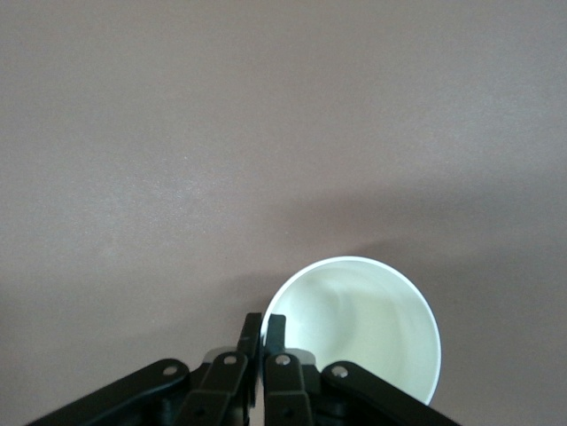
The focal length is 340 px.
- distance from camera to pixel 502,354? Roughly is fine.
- 23cm
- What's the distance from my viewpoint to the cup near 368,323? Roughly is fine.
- 21cm
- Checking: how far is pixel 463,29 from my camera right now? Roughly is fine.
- 22cm
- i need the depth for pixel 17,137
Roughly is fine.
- 23cm
